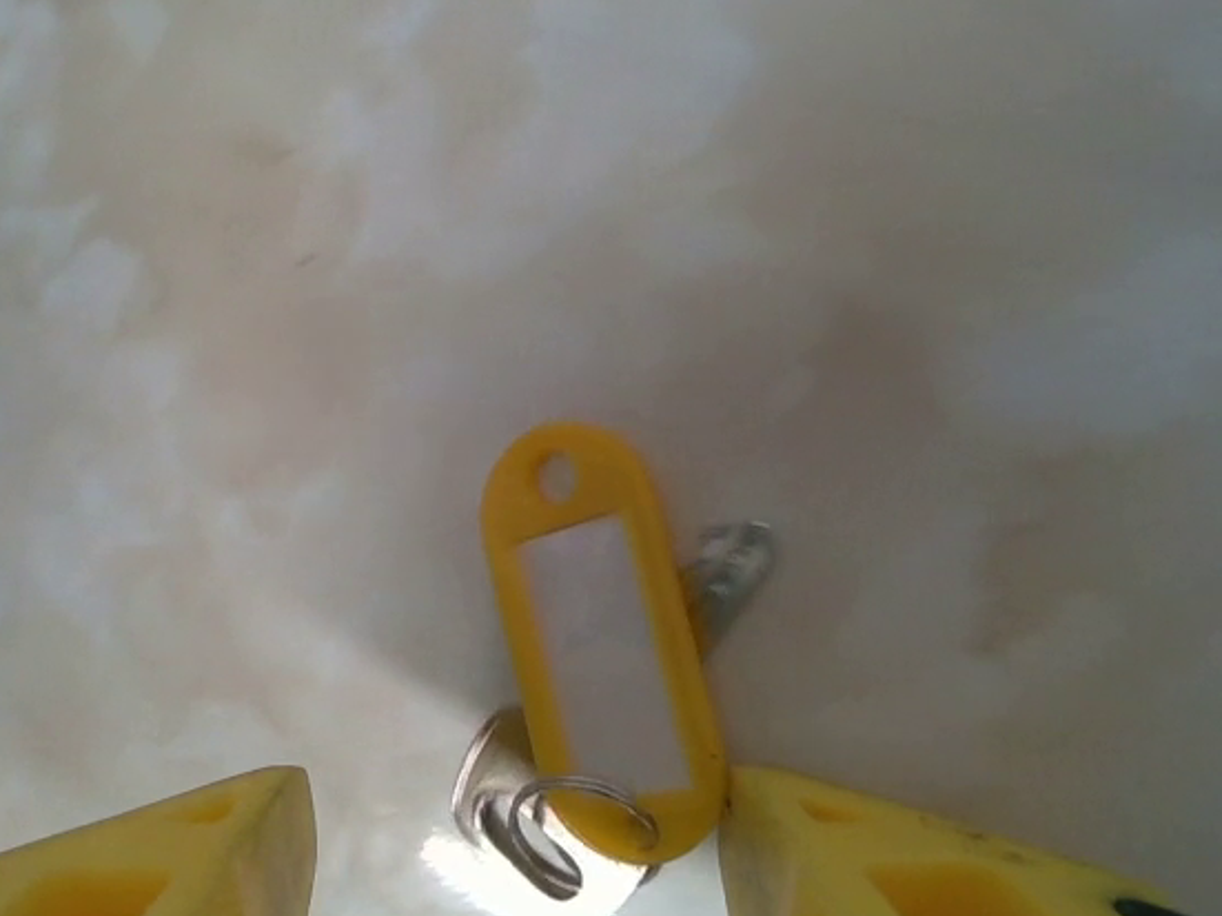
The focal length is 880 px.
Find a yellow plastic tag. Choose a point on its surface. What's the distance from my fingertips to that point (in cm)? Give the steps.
Where the fingertips would meet: at (518, 809), depth ≈ 9.3 cm
Yellow plastic tag: at (597, 626), depth ≈ 9.9 cm
Forward = object depth - fingertip depth = 9.9 - 9.3 = 0.6 cm
Right of the fingertips ≈ 0.9 cm
Down from the fingertips ≈ -1.9 cm
Straight-line distance = √(forward² + right² + down²) = √(0.6² + 0.9² + (-1.9)²) = 2.2 cm
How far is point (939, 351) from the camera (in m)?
0.083
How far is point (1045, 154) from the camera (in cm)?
7.9
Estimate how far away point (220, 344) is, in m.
0.124
